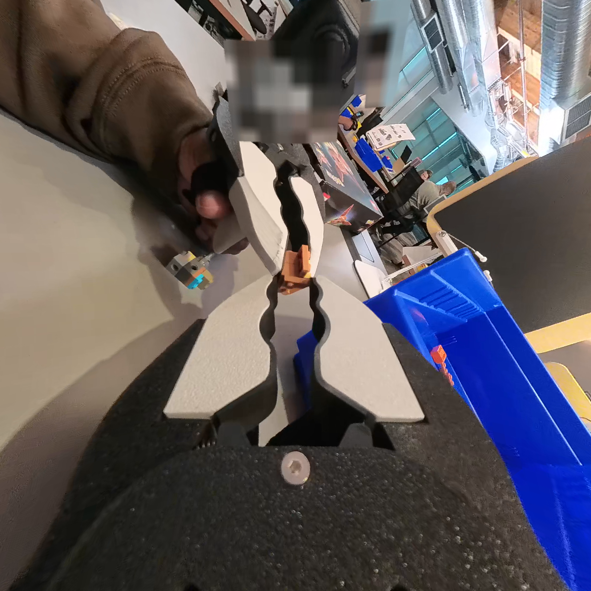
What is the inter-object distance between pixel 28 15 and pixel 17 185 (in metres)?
0.104

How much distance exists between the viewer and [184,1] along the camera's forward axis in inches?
50.43

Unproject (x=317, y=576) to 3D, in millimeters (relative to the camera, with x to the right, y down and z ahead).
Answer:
(3, 43, 38)

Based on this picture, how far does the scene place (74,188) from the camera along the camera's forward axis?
184 mm

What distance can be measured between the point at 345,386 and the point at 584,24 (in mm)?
4233

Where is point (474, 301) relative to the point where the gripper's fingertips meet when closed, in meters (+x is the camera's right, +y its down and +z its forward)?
(0.208, 0.015, 0.144)

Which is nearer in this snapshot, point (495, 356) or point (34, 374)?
point (34, 374)

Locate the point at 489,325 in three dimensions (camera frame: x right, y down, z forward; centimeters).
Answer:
(28.4, 4.4, 36.3)

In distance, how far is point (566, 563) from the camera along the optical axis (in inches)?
6.57

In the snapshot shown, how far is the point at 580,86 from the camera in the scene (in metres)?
2.783

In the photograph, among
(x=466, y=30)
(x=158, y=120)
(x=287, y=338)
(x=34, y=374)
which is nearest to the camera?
(x=34, y=374)

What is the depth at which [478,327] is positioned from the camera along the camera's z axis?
14.60 inches

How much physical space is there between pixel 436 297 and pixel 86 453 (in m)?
0.244

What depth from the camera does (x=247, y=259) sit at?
0.945 ft

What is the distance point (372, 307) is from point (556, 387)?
1.031 feet

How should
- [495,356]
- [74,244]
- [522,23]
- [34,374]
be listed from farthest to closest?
[522,23] → [495,356] → [74,244] → [34,374]

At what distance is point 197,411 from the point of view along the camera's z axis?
64 mm

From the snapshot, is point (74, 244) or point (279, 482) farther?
point (74, 244)

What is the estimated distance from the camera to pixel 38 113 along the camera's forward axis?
0.178 m

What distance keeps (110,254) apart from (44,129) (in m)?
0.111

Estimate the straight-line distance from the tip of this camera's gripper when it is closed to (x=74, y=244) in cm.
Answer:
15.2

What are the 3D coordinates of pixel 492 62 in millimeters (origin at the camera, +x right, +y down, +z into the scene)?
(3603, -4249, 4531)

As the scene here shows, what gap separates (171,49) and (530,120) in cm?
665.2

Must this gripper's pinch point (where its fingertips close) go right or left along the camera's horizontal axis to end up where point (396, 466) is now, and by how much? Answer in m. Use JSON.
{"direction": "right", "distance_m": 0.021}

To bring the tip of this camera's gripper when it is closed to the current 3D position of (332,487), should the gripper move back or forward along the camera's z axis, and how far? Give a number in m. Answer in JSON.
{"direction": "back", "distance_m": 0.097}

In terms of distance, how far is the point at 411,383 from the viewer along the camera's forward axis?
72mm

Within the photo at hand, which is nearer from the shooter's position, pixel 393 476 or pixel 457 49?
pixel 393 476
